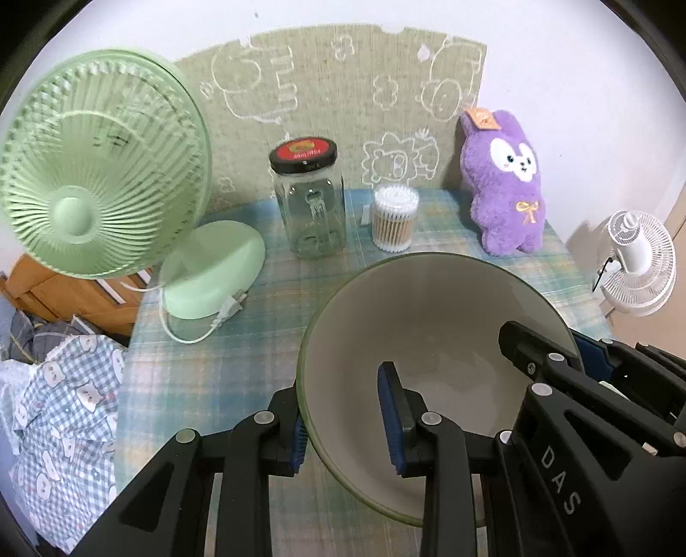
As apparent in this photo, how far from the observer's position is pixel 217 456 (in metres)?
0.062

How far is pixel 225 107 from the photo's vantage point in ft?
0.846

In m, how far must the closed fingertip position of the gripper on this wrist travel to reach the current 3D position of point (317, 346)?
0.034

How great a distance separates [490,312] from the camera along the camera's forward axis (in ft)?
0.420

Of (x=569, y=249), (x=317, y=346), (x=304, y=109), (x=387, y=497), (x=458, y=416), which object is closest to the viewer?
(x=387, y=497)

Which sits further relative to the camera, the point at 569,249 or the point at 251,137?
the point at 569,249

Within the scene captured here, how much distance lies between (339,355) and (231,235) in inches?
12.03

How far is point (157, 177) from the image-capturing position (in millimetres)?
126

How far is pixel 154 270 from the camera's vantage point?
34.8 centimetres

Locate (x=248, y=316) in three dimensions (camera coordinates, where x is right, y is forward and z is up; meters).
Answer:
(-0.114, 0.294, -0.021)

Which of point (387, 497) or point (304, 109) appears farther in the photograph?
point (304, 109)

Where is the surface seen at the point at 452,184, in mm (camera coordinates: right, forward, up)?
(187, 406, 201)

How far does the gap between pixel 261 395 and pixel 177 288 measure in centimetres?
18.6

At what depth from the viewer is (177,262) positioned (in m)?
0.318

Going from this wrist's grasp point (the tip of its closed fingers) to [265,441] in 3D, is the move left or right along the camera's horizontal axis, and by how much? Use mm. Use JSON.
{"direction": "left", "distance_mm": 24}

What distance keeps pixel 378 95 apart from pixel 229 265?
303mm

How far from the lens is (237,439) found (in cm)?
6.4

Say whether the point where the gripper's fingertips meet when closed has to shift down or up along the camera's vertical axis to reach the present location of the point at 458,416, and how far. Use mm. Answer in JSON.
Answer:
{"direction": "down", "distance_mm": 34}

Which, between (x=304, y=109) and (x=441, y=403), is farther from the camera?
(x=304, y=109)

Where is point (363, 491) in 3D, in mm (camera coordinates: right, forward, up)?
(6, 68, -62)

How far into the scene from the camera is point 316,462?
0.204 metres

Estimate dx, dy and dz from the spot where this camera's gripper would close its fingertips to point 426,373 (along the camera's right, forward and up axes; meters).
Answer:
(0.048, 0.015, -0.009)

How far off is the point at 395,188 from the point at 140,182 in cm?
27.3

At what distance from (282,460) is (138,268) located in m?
0.234

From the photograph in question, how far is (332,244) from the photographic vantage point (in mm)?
319

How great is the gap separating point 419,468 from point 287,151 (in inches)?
11.09

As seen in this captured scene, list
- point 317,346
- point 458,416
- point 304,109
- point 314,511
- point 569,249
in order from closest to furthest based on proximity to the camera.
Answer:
point 317,346
point 458,416
point 314,511
point 304,109
point 569,249
